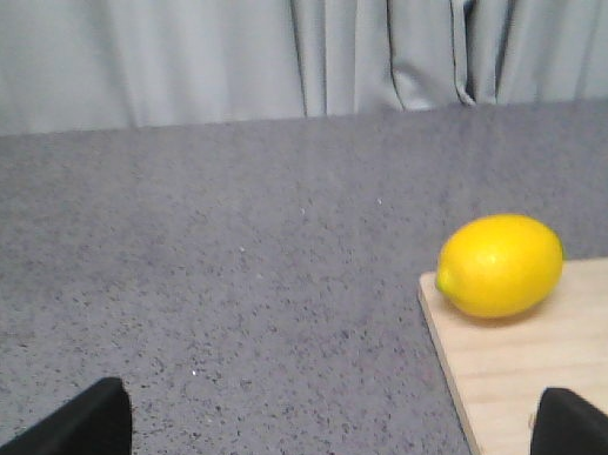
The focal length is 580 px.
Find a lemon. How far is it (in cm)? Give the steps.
Pixel: (499, 265)
Edges: (438, 266), (561, 266)
Size in the image = 561 − 438 = 123 px
Actual size ≈ 7.8 cm
Distance from the camera = focal length × actual size ÷ size in the image = 580 × 7.8 ÷ 123 = 36.8 cm
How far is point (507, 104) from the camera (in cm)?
71.1
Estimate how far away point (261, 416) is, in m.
0.356
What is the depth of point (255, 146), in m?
0.632
